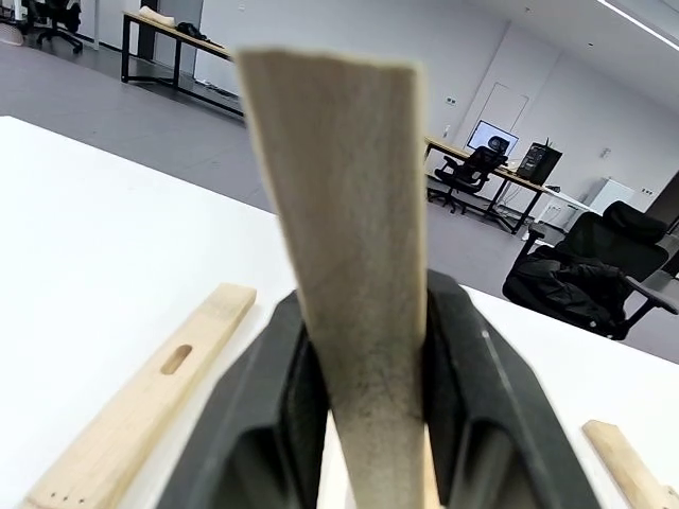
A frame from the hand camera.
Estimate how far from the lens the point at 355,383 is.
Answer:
Roughly 2.7 inches.
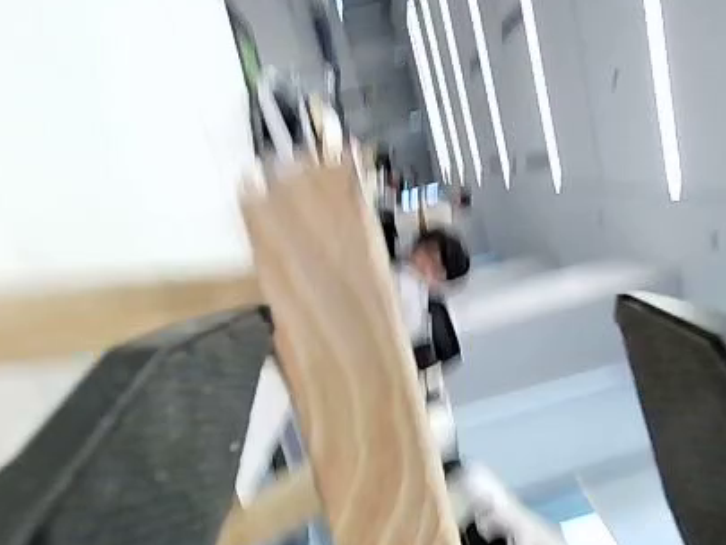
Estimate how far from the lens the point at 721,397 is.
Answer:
Roughly 2.5 inches.
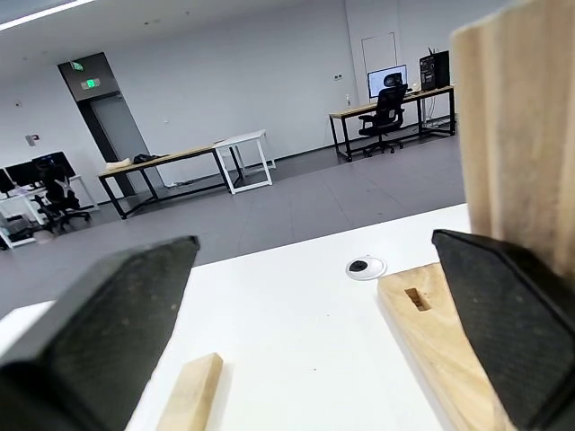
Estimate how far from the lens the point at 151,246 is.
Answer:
Roughly 2.8 inches.
